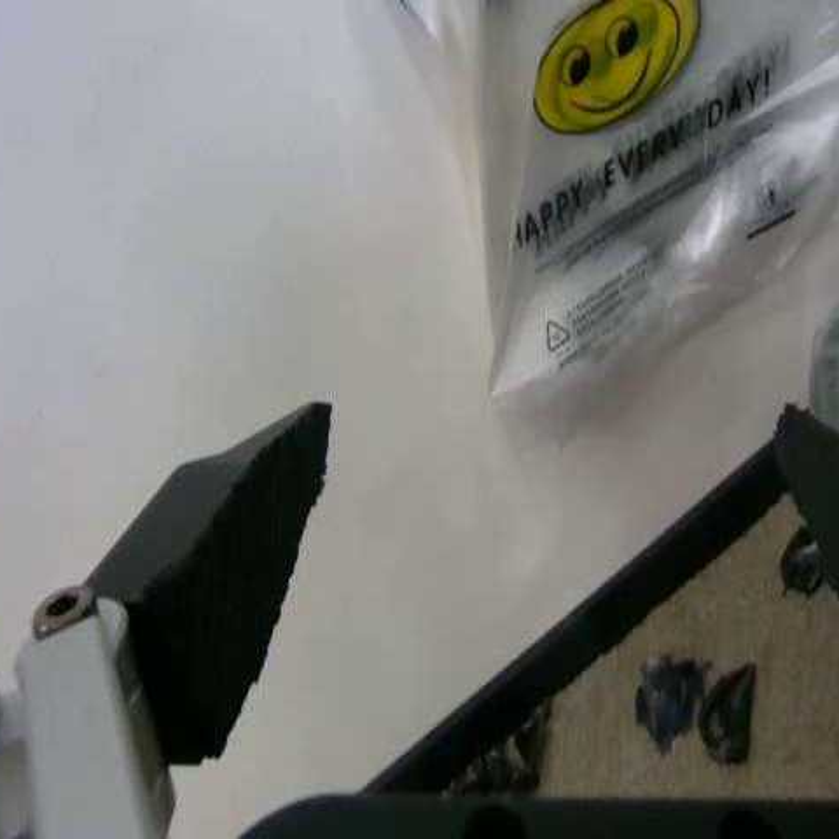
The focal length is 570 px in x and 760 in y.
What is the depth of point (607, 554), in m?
0.526
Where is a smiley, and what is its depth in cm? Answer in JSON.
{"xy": [621, 51], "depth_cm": 39.8}
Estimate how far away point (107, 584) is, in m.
0.074
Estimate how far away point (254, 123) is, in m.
0.367
